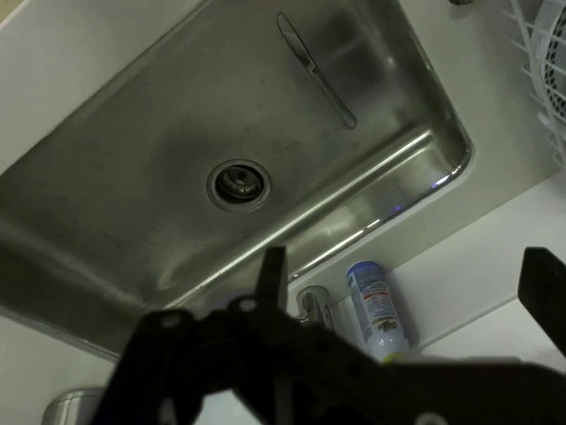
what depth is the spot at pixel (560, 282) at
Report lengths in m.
~0.13 metres.
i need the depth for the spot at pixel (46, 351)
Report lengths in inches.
~37 inches.
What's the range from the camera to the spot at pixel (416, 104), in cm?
~75 centimetres.
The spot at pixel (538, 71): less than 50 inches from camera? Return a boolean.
True
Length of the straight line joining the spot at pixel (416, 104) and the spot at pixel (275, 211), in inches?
~14 inches.
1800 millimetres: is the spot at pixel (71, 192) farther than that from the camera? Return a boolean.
False
